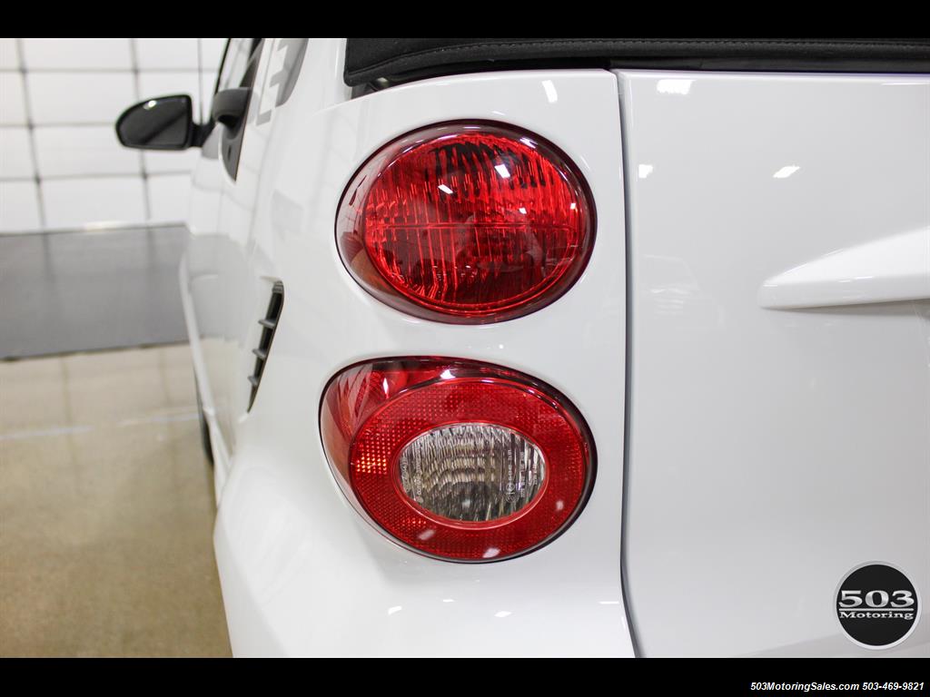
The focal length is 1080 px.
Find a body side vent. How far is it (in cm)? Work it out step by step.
Position in the image: (266, 338)
Endpoints: (249, 410), (280, 281)
Size in pixels = √((280 - 249)² + (410 - 281)²) = 133 px
Actual size ≈ 13.3 cm
Depth = focal length · actual size / size in pixels = 1080 · 13.3 / 133 = 108.0 cm
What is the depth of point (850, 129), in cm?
87.7
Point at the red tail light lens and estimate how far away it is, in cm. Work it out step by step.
Position in the image: (457, 456)
Endpoints: (321, 417), (587, 491)
Size in pixels = √((587 - 321)² + (491 - 417)²) = 276 px
Actual size ≈ 23.8 cm
Depth = focal length · actual size / size in pixels = 1080 · 23.8 / 276 = 93.1 cm
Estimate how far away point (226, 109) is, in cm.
147.5
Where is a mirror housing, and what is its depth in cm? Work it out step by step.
Position in the image: (160, 124)
Endpoints: (116, 126), (200, 126)
Size in pixels = 200 - 116 = 84 px
Actual size ≈ 15.3 cm
Depth = focal length · actual size / size in pixels = 1080 · 15.3 / 84 = 196.7 cm
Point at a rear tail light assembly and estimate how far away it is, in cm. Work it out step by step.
Position in the image: (461, 412)
Endpoints: (458, 560), (465, 125)
Size in pixels = √((465 - 458)² + (560 - 125)²) = 435 px
Actual size ≈ 36.6 cm
Depth = focal length · actual size / size in pixels = 1080 · 36.6 / 435 = 90.9 cm
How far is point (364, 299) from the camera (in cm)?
91.0
